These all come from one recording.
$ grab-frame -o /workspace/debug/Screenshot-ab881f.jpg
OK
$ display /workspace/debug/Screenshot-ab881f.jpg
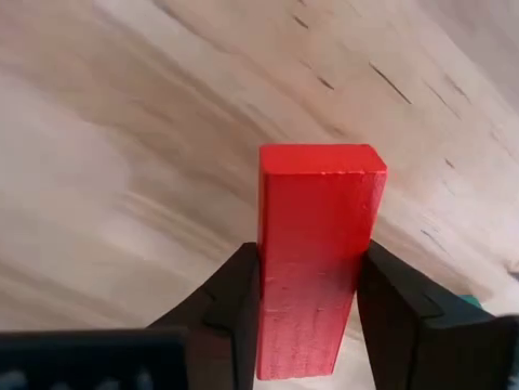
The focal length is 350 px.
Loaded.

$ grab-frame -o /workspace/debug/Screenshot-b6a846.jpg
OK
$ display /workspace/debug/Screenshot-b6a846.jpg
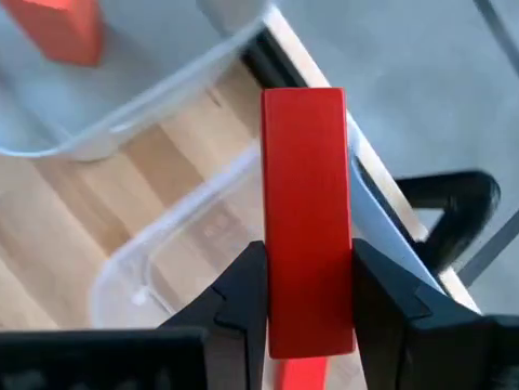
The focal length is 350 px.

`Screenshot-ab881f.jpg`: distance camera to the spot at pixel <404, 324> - 6 centimeters.
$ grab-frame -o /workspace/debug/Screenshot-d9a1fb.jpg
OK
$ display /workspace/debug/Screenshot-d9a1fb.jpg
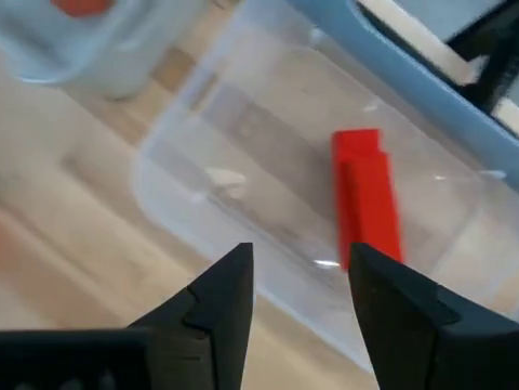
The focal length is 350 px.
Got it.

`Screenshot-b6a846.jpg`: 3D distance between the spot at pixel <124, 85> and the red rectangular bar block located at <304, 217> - 17 centimeters.
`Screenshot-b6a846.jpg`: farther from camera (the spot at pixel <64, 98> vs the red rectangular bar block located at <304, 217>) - The spot at pixel <64, 98>.
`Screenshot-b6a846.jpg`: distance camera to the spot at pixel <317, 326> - 9 centimeters.
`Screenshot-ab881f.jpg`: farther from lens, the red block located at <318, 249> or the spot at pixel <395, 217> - The spot at pixel <395, 217>.
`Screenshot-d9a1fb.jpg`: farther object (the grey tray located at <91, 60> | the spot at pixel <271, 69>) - The spot at pixel <271, 69>.
